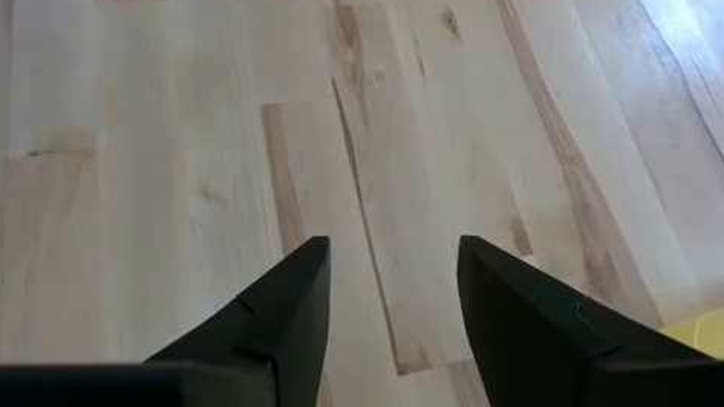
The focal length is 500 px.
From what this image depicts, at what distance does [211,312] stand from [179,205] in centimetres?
5.7

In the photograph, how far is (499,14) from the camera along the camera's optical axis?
323 mm

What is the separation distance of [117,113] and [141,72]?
2.8cm

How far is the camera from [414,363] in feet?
0.804

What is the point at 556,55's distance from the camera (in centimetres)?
31.7

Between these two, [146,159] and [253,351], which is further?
[146,159]

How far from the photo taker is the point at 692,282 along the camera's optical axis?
27.7 cm

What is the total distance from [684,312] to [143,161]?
0.986 feet

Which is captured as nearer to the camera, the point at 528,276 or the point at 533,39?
the point at 528,276

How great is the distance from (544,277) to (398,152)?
0.655 ft

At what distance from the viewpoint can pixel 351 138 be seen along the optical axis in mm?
280

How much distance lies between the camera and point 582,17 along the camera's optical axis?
1.085 ft

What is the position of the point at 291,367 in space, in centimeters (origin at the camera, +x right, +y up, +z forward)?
(-0.9, -2.2, 6.7)

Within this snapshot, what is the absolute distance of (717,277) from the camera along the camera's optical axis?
27.9 centimetres

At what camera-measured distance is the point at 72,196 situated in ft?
0.821

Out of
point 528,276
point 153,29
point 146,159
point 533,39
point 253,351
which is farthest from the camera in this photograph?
point 533,39

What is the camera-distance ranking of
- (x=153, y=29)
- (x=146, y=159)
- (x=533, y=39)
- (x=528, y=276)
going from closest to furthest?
(x=528, y=276)
(x=146, y=159)
(x=153, y=29)
(x=533, y=39)

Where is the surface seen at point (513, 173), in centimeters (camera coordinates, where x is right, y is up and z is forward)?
(8.7, 1.7, 28.5)

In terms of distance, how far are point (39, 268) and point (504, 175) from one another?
24.5 centimetres

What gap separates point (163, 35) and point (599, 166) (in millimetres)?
268

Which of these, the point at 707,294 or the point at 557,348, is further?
the point at 707,294

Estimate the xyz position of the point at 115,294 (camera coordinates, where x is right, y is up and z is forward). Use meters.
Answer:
(-0.117, -0.043, 0.238)

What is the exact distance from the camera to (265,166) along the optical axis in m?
0.269
